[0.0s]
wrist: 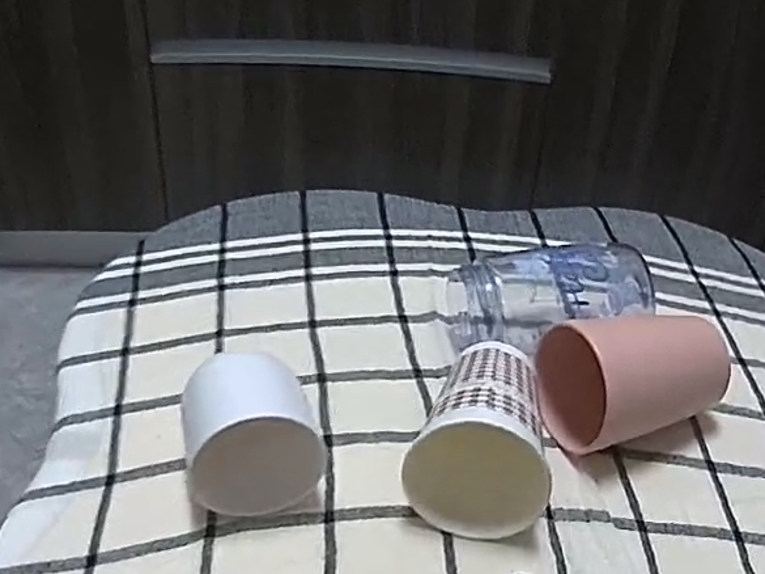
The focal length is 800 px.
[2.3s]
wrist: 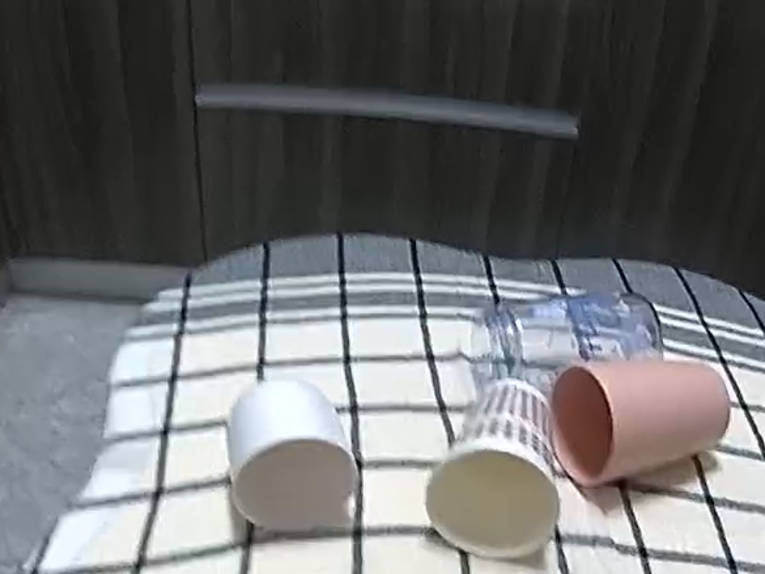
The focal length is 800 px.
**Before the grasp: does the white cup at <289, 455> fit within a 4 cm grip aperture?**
no

